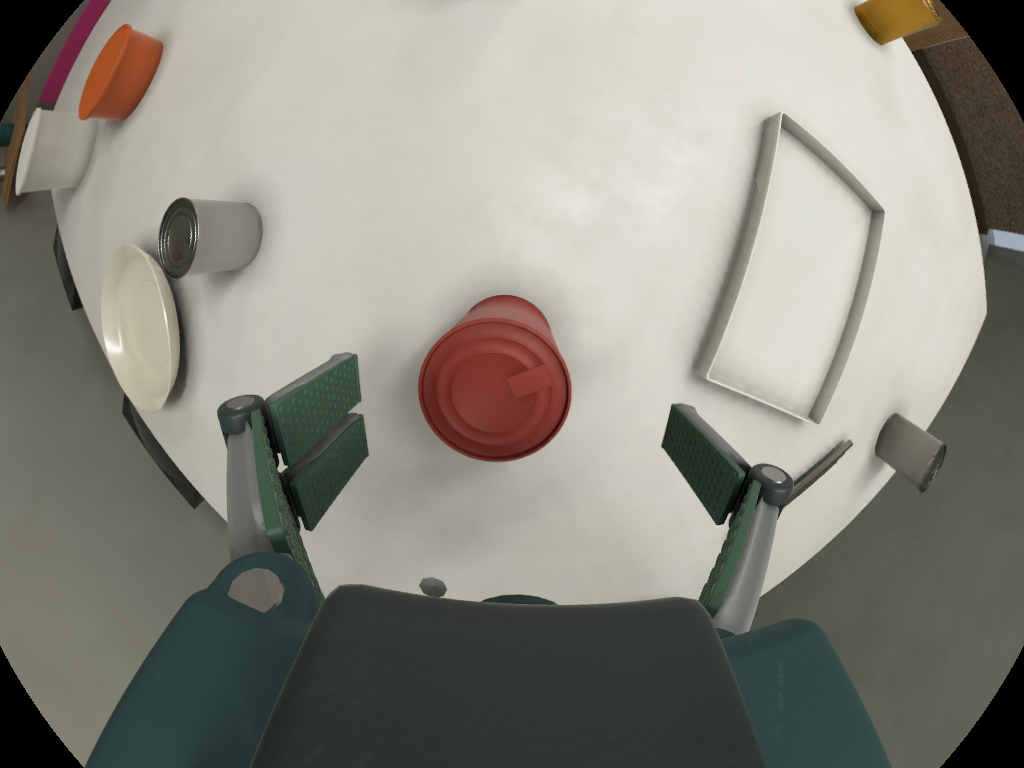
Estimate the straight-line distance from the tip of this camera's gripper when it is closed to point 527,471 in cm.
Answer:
22.5

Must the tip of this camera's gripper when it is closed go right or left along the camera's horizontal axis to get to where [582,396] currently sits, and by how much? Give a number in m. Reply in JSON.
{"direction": "right", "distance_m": 0.071}

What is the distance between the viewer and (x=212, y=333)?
0.34 metres

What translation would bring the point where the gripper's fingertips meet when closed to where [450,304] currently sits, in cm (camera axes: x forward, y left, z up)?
(14.7, 6.0, 9.4)

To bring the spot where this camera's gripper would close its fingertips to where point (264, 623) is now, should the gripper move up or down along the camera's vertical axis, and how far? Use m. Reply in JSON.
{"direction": "down", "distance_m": 0.016}

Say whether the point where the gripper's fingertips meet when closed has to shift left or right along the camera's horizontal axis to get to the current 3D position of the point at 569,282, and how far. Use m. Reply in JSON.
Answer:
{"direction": "right", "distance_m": 0.052}

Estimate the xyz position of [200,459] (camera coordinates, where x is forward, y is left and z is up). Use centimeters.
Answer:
(41.0, 52.8, -12.8)

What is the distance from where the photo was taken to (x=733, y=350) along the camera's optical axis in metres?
0.33

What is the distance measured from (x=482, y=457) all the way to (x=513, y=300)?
137 millimetres

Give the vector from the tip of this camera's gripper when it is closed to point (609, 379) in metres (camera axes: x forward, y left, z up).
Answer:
(0.169, -0.098, 0.022)

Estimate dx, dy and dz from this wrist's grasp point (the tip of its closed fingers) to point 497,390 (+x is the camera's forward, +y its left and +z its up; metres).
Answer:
(0.030, 0.010, 0.014)

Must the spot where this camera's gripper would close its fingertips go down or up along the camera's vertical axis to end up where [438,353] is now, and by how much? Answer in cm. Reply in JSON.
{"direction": "up", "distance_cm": 3.5}

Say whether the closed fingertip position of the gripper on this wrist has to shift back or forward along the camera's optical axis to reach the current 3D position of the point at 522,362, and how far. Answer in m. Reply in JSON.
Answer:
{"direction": "forward", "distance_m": 0.023}

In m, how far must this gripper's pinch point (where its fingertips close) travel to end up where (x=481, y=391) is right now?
0.04

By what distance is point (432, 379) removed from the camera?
0.20 meters

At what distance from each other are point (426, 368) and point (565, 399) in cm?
8.5

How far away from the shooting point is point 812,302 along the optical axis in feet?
0.98

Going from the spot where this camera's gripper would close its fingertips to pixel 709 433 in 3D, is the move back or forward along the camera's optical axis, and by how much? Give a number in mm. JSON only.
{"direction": "back", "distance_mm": 39}

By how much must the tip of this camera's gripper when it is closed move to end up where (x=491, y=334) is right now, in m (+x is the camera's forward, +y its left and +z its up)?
(0.019, 0.013, 0.045)
